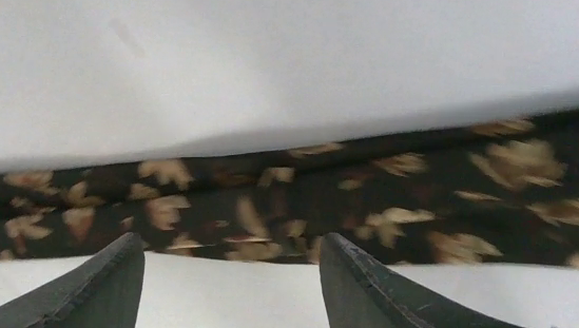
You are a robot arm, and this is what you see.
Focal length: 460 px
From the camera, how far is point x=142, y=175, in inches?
10.0 in

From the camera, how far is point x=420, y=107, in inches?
8.7 in

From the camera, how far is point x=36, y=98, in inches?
10.4 in

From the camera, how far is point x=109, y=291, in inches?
4.0 in

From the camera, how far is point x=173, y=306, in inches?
11.0 in

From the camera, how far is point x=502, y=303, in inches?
9.3 in

